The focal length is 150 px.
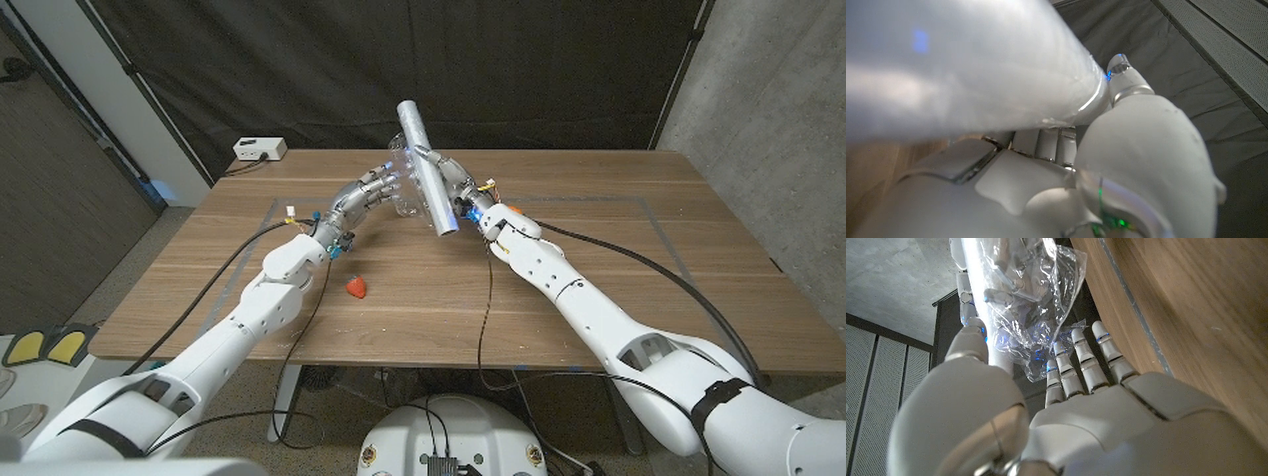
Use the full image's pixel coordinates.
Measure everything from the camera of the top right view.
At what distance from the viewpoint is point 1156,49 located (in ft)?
2.092

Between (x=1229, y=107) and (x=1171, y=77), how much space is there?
0.654 feet

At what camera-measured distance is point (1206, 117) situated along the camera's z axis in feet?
1.650

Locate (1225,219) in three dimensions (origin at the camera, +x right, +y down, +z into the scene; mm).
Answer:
(436, 231, 384)

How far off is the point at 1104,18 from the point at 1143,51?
261mm

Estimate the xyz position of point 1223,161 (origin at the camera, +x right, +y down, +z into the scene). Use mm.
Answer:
(495, 102, 443)

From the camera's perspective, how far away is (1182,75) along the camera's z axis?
58.2 cm

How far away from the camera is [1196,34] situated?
0.646 metres

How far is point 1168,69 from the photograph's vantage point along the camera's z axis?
60.0cm

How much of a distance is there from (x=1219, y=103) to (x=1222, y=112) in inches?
1.38

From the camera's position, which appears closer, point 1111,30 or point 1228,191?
point 1228,191

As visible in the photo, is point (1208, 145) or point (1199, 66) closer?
point (1208, 145)

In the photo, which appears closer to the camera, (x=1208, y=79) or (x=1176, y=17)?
(x=1208, y=79)

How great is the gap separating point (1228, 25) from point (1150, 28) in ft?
1.096

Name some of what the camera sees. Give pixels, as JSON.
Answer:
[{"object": "roll", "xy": [971, 66]}]

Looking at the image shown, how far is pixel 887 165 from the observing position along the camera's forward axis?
0.145 m

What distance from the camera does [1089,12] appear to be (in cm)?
76.8

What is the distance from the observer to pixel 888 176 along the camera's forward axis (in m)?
0.142
